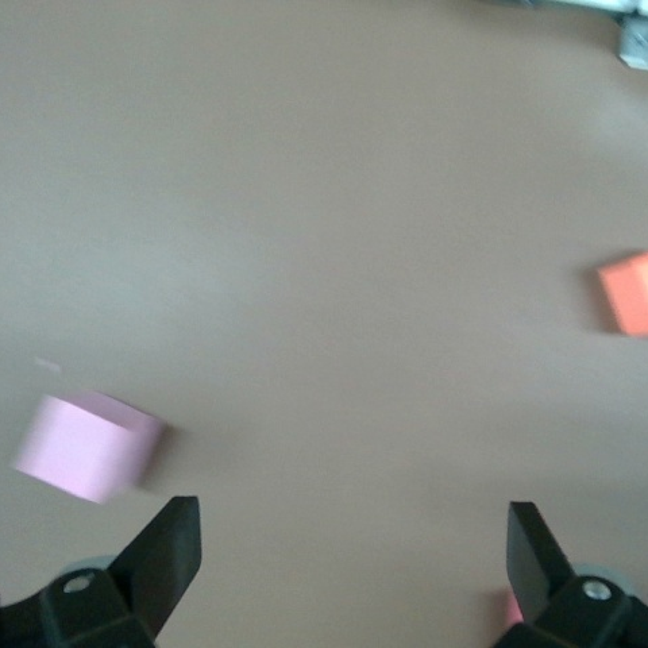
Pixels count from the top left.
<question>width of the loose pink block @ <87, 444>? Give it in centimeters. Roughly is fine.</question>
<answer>11 centimetres</answer>
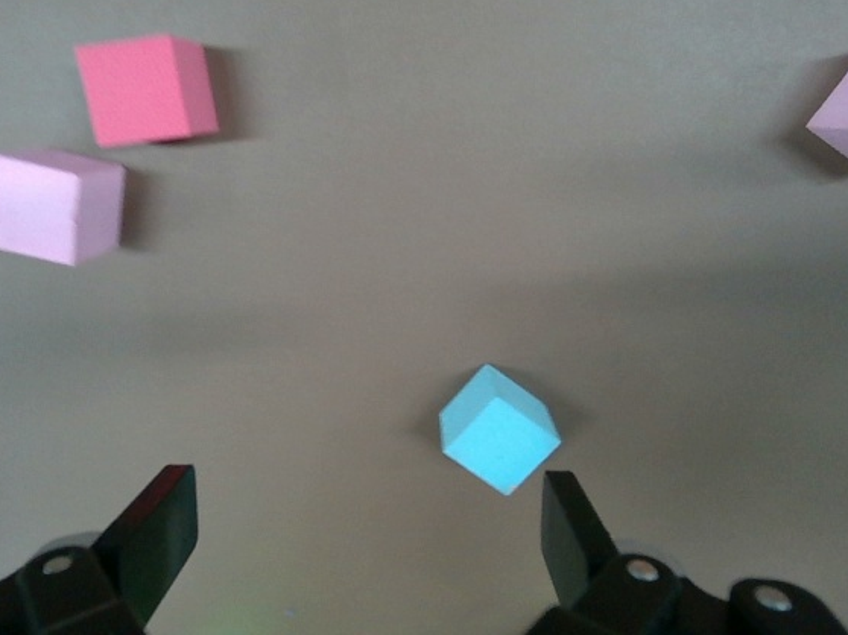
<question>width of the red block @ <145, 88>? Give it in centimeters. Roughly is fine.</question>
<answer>8 centimetres</answer>
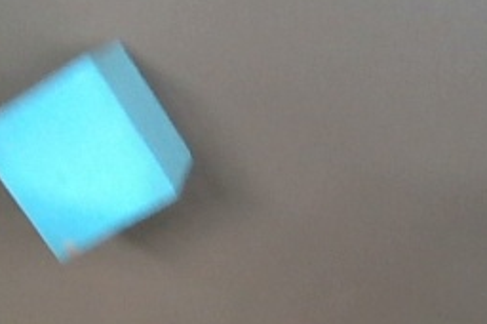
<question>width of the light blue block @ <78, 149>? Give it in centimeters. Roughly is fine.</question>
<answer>7 centimetres</answer>
